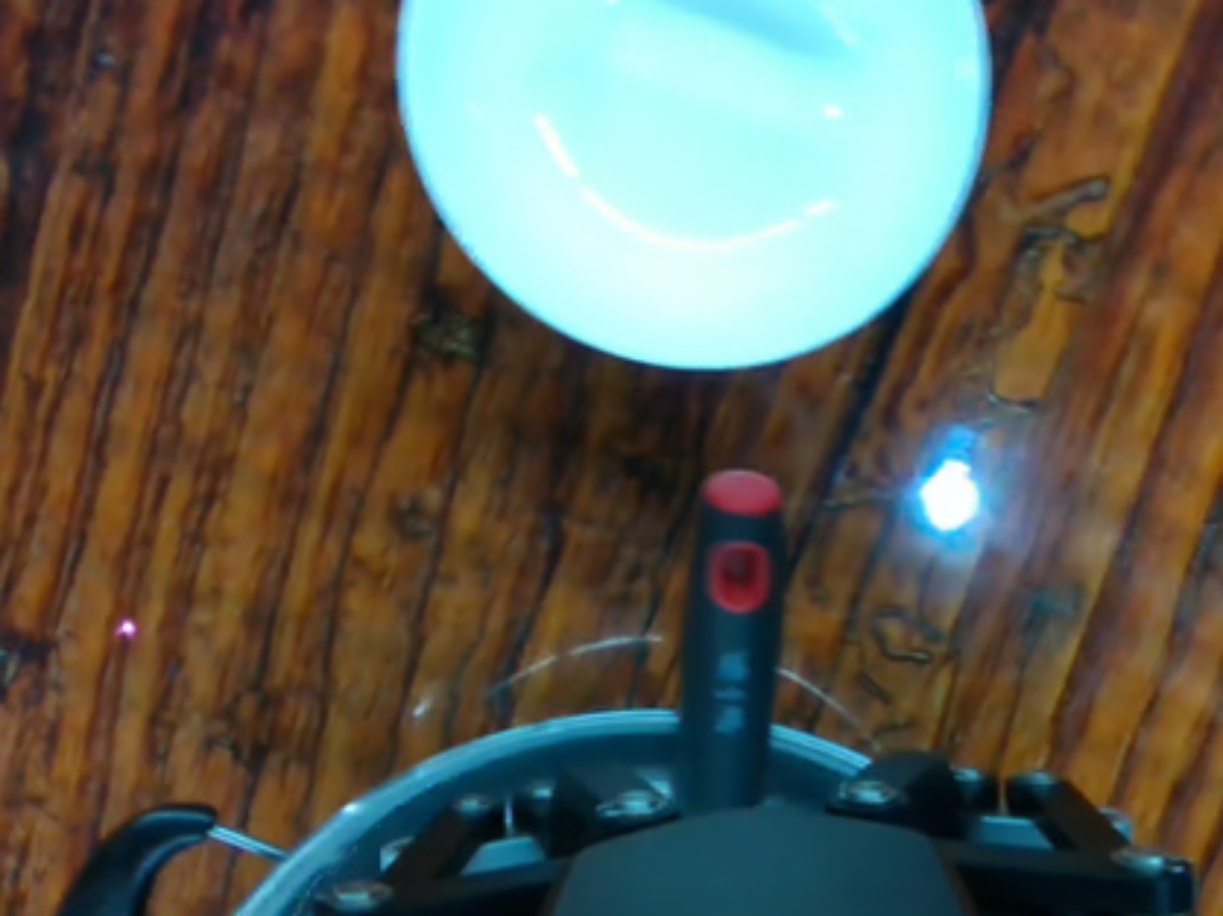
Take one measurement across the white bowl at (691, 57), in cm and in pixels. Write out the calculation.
Actual size ≈ 15.5 cm
Edges: (408, 130), (984, 130)
Size in the image = 984 − 408 = 576 px
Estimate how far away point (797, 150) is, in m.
0.419
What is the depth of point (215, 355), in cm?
42.2
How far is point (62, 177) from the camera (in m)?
0.410
